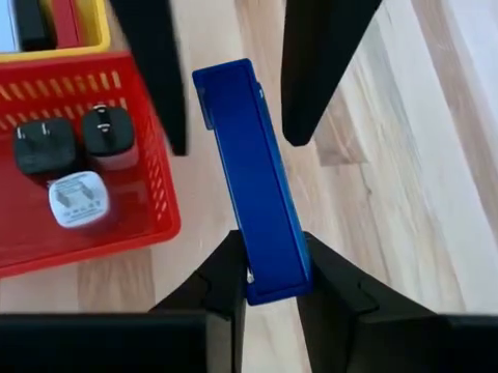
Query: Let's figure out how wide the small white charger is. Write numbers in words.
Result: three centimetres
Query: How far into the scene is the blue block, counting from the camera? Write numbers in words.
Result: eight centimetres
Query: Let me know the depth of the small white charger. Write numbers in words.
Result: nineteen centimetres
